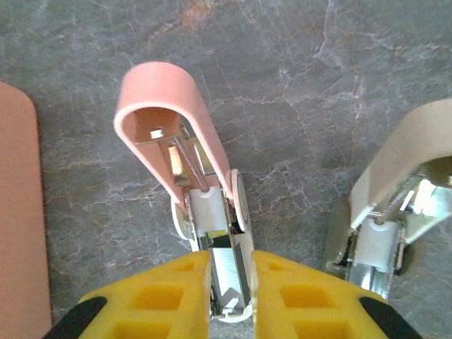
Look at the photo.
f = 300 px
Relative to where the gripper currently aims, the stapler near (395,218) lies 6.0 cm to the right and 0.3 cm up.
Projected onto the approach axis, the distance from the fingertips to the stapler near (395,218) comes to 1.9 cm.
